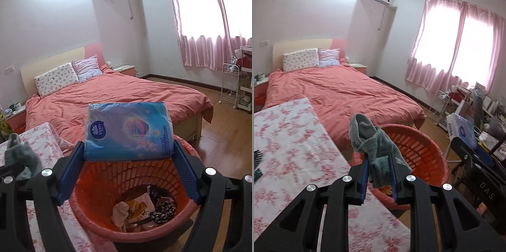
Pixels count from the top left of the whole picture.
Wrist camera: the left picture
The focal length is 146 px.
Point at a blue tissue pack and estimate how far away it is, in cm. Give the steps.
Pixel: (128, 130)
Endpoints: (85, 132), (172, 130)
Apparent size = sqrt((172 - 85)**2 + (132 - 130)**2) = 87 px
True size ~ 7.3 cm
Depth = focal length * true size / apparent size = 146 * 7.3 / 87 = 12.3 cm
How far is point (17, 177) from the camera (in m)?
0.111
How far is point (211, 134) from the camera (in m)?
1.291
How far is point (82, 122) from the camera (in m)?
1.036
